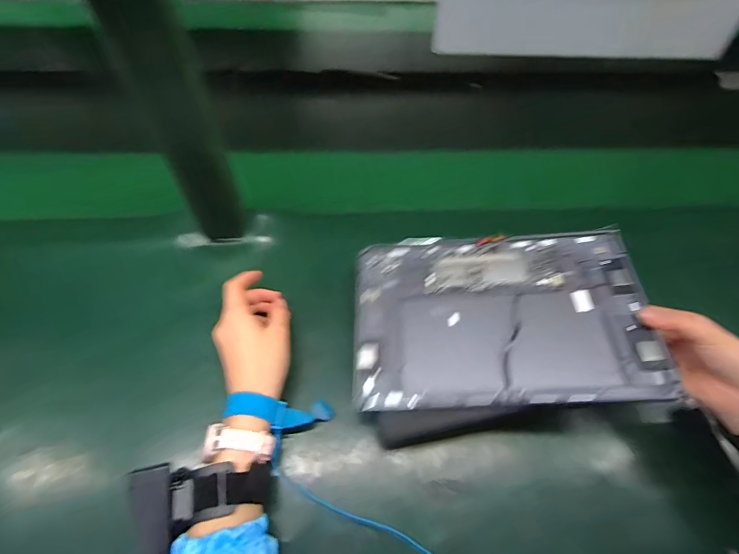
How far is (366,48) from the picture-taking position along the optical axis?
1.033 meters

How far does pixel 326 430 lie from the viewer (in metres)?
0.362

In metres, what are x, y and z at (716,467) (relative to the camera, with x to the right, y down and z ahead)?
(0.317, 0.174, 0.358)

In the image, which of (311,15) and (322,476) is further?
(311,15)

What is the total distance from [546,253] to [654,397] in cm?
15.1

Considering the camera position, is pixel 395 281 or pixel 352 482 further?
pixel 395 281

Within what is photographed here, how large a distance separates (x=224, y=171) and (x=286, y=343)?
19.9cm

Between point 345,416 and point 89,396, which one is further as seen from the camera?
point 89,396

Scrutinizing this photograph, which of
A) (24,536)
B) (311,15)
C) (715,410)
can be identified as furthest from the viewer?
(311,15)

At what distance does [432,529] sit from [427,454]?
0.186ft

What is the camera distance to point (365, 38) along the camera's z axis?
101.5cm

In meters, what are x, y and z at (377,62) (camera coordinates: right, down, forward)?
(0.022, -0.574, 1.046)

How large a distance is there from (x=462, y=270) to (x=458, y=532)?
0.224 meters

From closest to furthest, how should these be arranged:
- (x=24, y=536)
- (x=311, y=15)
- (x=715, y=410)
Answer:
(x=715, y=410) → (x=24, y=536) → (x=311, y=15)

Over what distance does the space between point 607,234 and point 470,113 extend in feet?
1.367

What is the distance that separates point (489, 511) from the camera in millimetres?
325

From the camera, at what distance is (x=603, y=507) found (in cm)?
35.0

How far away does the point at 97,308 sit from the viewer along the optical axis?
2.019ft

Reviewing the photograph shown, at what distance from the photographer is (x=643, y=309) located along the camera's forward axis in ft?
1.107

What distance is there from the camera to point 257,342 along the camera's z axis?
0.349 metres

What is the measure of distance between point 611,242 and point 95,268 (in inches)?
27.86

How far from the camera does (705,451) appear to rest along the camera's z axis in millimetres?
361

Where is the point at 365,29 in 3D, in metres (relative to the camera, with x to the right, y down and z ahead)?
(-0.009, -0.634, 1.000)
